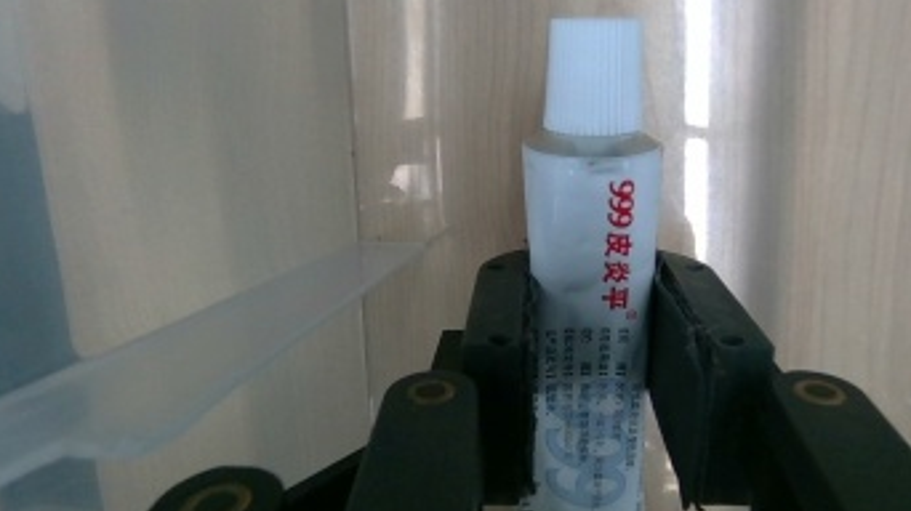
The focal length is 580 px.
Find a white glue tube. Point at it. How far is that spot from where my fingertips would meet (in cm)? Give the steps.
Where the fingertips would meet: at (585, 296), depth ≈ 11.2 cm
White glue tube: at (592, 161), depth ≈ 8.4 cm
Forward = object depth - fingertip depth = 8.4 - 11.2 = -2.8 cm
Right of the fingertips ≈ -0.1 cm
Down from the fingertips ≈ -2.1 cm
Total distance = √(forward² + right² + down²) = √((-2.8)² + (-0.1)² + (-2.1)²) = 3.5 cm
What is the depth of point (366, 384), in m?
0.140
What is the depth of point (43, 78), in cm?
12.7
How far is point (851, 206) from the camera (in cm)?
12.7
